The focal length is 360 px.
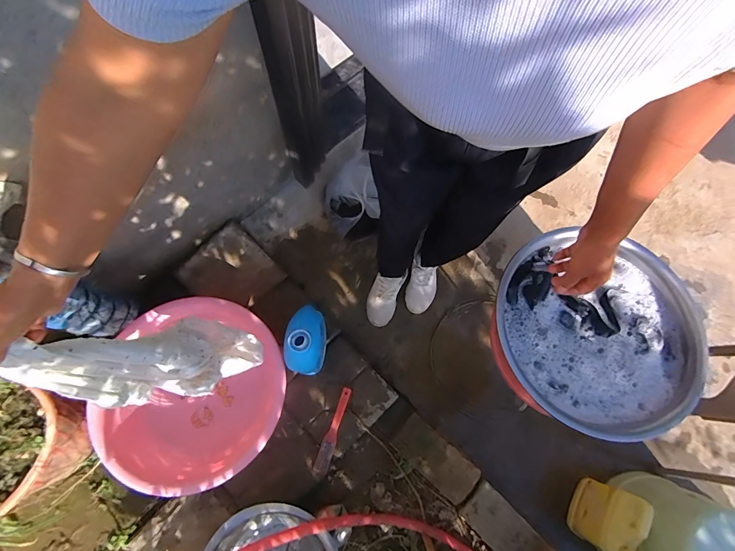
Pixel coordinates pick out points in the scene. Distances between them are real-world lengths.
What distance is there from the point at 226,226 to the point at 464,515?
1046mm

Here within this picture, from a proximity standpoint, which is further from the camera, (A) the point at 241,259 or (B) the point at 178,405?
(A) the point at 241,259

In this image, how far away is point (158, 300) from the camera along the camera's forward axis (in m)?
1.058

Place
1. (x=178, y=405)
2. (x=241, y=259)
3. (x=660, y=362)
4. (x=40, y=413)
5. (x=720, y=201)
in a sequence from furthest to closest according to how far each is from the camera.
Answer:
1. (x=720, y=201)
2. (x=241, y=259)
3. (x=178, y=405)
4. (x=40, y=413)
5. (x=660, y=362)

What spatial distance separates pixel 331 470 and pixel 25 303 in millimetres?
855

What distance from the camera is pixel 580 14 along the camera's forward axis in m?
0.196

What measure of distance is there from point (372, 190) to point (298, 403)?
2.190ft

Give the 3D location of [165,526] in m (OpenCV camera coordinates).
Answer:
(-0.508, 0.631, 0.898)

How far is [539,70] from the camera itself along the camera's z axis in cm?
23.1

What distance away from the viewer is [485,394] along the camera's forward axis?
1.084 meters

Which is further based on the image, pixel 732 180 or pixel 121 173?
pixel 732 180

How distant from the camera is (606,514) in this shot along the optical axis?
86.4 centimetres

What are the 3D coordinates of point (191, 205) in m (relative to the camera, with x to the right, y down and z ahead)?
(-0.472, -0.189, 0.958)

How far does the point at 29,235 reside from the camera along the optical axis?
12.52 inches

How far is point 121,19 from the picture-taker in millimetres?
217

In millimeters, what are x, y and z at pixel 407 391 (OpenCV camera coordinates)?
(121, 353, 1083)

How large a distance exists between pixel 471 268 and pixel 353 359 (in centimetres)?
50.1

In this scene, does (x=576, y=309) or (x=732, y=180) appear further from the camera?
(x=732, y=180)

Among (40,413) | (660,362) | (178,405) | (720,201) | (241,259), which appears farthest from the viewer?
(720,201)

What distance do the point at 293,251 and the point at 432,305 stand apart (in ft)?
1.616

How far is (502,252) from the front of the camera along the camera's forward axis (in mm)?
1218

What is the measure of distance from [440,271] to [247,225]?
652 mm

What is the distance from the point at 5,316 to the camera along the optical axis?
34.1 cm
